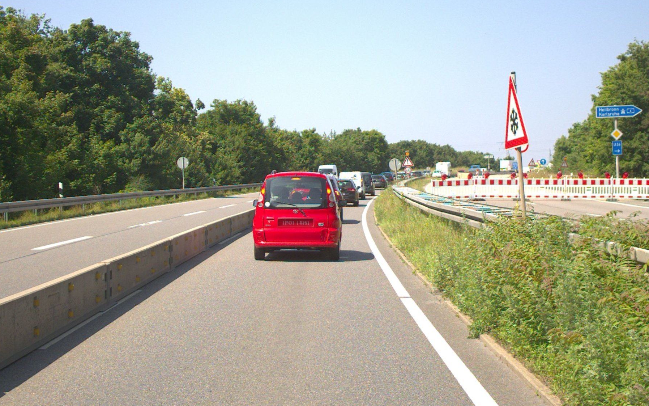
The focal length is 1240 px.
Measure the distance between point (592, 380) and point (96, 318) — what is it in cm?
725

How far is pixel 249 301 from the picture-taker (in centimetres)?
1530

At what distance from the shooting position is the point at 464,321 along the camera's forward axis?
521 inches

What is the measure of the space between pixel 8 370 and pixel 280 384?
218 centimetres

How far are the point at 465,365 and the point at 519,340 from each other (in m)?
0.67

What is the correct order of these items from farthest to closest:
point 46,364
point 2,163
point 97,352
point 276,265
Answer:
1. point 2,163
2. point 276,265
3. point 97,352
4. point 46,364

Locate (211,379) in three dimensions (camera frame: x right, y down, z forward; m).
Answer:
(-0.85, 1.32, 9.33)

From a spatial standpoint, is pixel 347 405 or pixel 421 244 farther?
pixel 421 244

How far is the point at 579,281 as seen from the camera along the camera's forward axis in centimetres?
899

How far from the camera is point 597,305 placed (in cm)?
877

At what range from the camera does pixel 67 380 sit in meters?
9.21

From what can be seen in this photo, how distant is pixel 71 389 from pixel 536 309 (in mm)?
3619

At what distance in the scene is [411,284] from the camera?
58.7ft

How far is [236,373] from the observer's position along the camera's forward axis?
963 cm

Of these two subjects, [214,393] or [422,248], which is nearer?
[214,393]

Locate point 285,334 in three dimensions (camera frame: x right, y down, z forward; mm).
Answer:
(-386, 1277, 12138)

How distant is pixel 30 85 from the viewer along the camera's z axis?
60.0 m

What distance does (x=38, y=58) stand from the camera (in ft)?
225

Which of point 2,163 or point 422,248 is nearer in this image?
point 422,248

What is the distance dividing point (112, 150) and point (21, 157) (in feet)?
67.8

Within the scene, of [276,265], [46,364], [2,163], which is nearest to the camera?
[46,364]

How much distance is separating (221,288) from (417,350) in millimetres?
6403

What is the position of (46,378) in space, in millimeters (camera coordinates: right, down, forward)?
(-2105, 1317, 9349)
